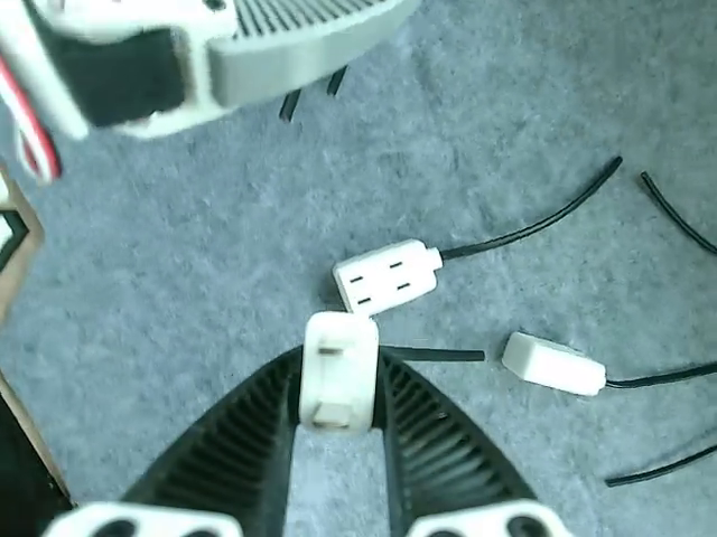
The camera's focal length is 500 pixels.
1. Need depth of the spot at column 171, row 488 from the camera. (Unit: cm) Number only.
8.1
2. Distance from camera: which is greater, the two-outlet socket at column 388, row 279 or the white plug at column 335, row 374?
two-outlet socket
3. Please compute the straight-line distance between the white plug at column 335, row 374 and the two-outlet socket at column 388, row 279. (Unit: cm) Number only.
13.9
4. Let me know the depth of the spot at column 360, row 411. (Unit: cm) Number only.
11.7
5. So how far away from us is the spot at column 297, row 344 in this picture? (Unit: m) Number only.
0.267
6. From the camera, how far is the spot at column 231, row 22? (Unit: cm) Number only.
11.2
